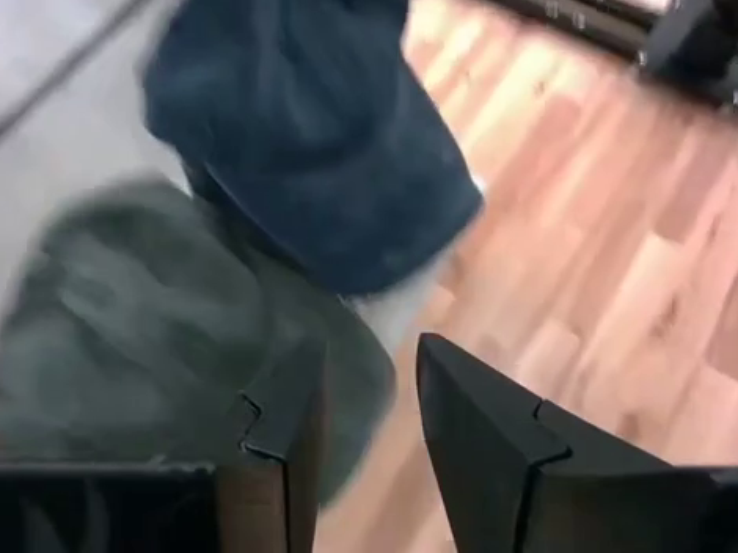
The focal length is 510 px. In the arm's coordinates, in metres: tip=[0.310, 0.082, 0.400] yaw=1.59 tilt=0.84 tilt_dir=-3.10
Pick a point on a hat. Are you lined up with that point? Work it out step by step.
Hat: pixel (157, 311)
Spot straight below the gripper: (352, 477)
Gap right in the picture ≈ -0.104 m
Gap up in the picture ≈ 0.076 m
Picture right, in the arm's axes = (cos(yaw), sin(yaw)) = (cos(1.59), sin(1.59)) = (-0.019, 1.000)
Picture up, in the arm's axes = (-sin(yaw), cos(yaw)) = (-1.000, -0.019)
Move = gap right × picture right + gap up × picture up = -0.104 × (-0.019, 1.000) + 0.076 × (-1.000, -0.019) = (-0.074, -0.105) m
Goal = tip + move = (0.310, 0.082) + (-0.074, -0.105) = (0.236, -0.023) m
Distance to move = √((-0.074)² + (-0.105)²) = 0.128 m
Lined up (within 0.02 m)? 0.128 ≥ 0.02, so no
